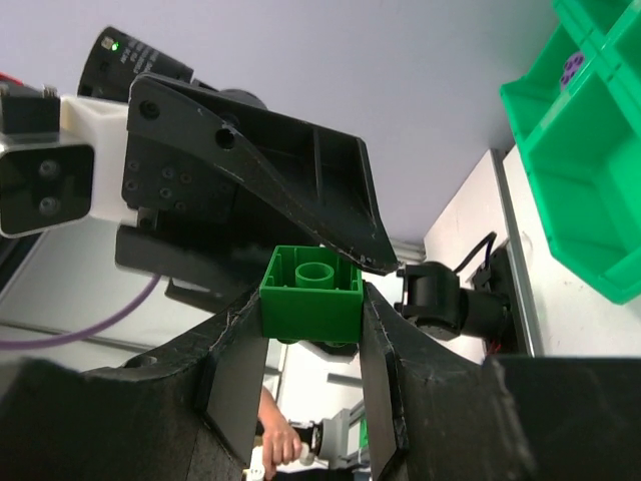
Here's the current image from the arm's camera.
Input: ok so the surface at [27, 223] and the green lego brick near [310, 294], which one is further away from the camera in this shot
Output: the surface at [27, 223]
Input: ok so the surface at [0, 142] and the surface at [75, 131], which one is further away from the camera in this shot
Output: the surface at [75, 131]
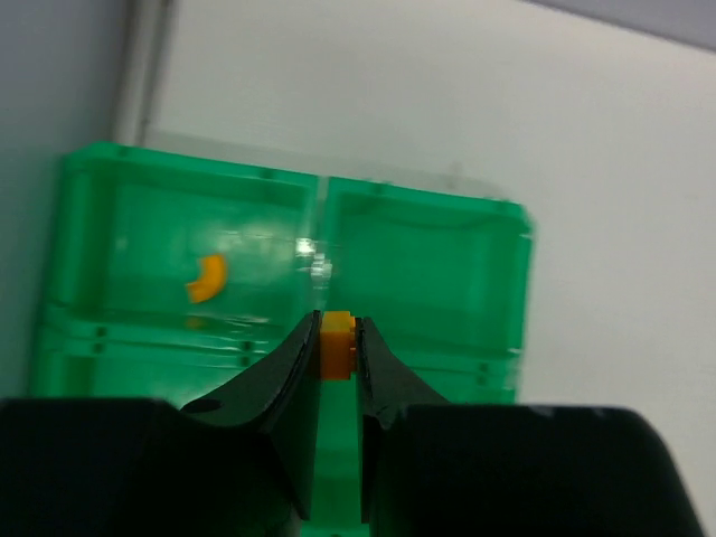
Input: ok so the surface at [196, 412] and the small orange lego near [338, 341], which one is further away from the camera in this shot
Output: the small orange lego near [338, 341]
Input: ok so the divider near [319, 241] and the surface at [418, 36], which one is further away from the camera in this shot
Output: the surface at [418, 36]
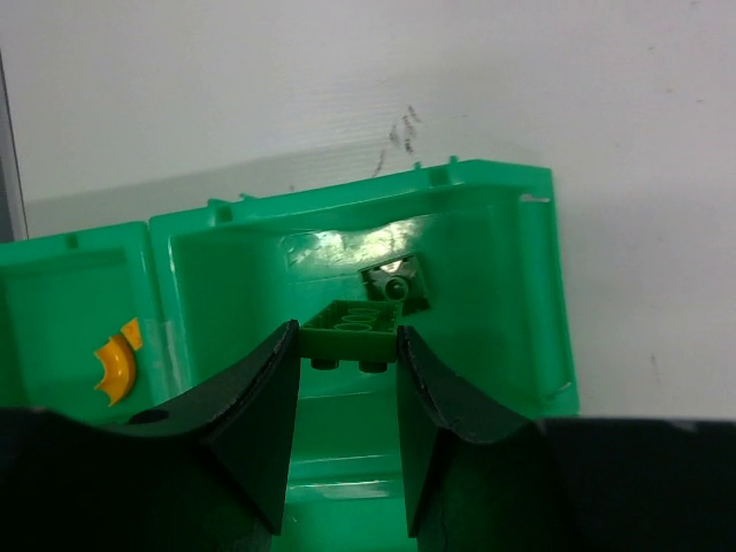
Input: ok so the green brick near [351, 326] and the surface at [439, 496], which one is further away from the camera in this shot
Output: the green brick near [351, 326]
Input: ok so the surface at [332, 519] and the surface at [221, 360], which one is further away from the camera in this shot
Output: the surface at [332, 519]
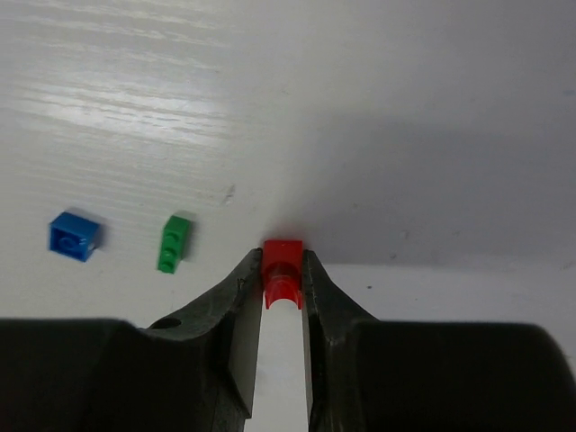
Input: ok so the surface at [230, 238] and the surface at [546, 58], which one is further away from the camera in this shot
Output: the surface at [230, 238]
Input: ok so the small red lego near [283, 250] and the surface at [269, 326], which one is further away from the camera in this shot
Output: the small red lego near [283, 250]
